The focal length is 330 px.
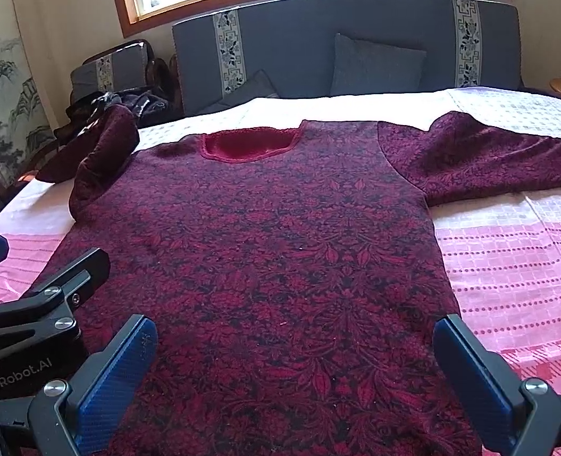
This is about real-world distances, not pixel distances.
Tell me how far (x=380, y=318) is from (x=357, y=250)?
0.223ft

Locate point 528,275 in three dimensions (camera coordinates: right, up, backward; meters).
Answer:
(0.210, -0.042, -0.218)

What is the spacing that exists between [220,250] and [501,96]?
65.3 centimetres

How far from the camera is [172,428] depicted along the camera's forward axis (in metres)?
0.160

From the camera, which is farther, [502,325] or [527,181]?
[527,181]

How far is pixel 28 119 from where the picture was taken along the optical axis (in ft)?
4.975

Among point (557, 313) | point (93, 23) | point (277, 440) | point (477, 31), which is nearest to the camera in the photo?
point (277, 440)

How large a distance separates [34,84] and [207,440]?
7.409 feet

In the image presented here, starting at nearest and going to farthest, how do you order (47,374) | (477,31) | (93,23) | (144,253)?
(47,374)
(144,253)
(477,31)
(93,23)

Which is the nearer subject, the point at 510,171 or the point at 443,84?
the point at 510,171

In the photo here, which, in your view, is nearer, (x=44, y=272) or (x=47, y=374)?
(x=47, y=374)

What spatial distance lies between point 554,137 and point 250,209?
1.668 feet

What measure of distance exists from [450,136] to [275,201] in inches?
9.17

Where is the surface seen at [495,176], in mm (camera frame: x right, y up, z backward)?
(244, 57, -311)

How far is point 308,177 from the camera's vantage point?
367mm

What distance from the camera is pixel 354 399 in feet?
0.530

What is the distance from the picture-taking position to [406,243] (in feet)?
0.826

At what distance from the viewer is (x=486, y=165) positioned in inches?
12.99

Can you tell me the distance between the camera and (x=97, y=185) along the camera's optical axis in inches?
17.18

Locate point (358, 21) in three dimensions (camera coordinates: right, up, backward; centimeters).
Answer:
(30.6, 83.7, -110.7)

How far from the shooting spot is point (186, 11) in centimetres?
133.2

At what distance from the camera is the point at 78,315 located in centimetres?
24.5

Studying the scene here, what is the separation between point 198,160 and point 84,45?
175.0cm
